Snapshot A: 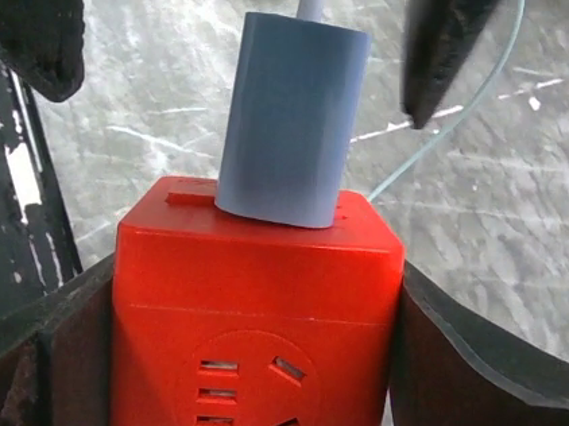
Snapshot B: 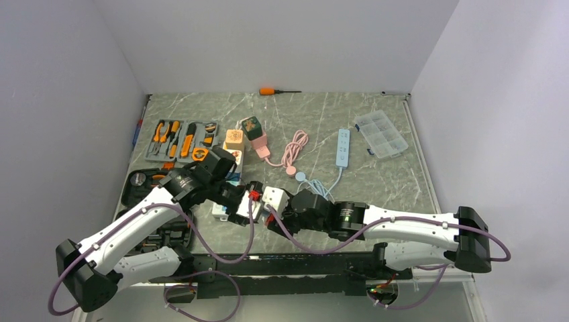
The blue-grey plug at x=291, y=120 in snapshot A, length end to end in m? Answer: 0.041 metres
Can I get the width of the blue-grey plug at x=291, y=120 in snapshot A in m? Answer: 0.025 metres
